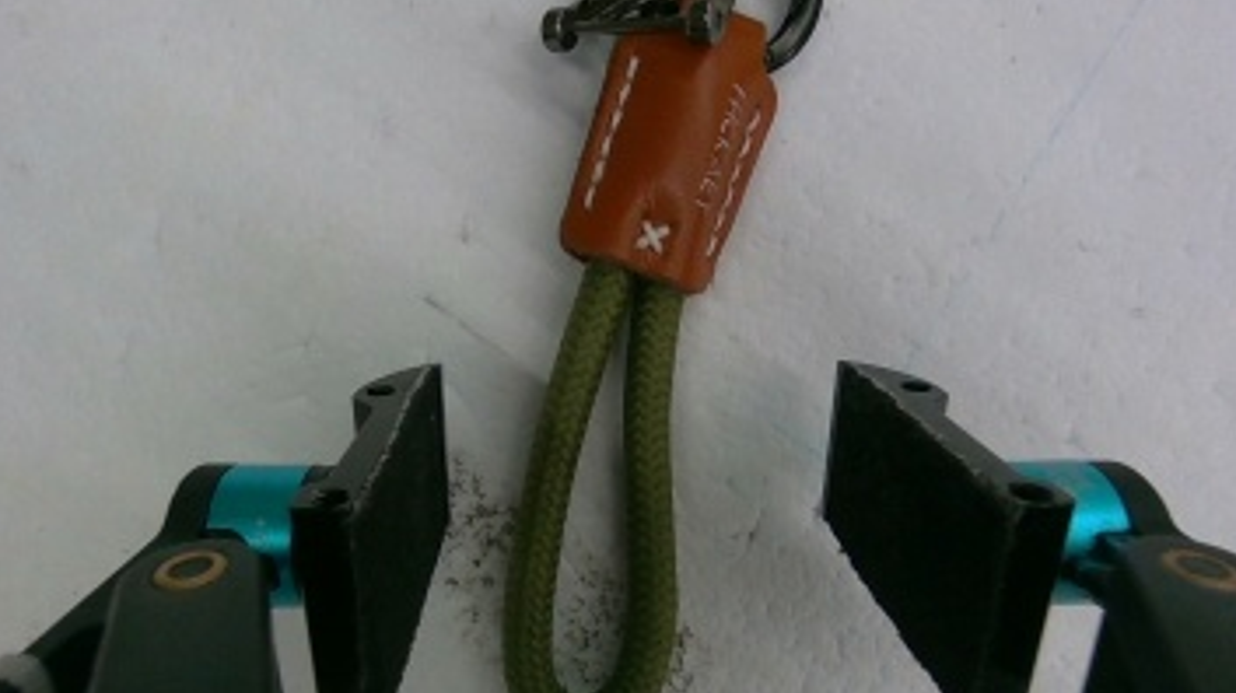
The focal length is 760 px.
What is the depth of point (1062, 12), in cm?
11.1
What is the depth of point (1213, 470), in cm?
11.1
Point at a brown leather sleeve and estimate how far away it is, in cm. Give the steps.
Location: (688, 106)
Edges: (634, 267), (705, 47)
Size in the image = sqrt((705 - 634)^2 + (267 - 47)^2) = 231 px
True size ≈ 3.0 cm
Depth = focal length * true size / size in the image = 760 * 3.0 / 231 = 9.9 cm
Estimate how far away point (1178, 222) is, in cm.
11.1
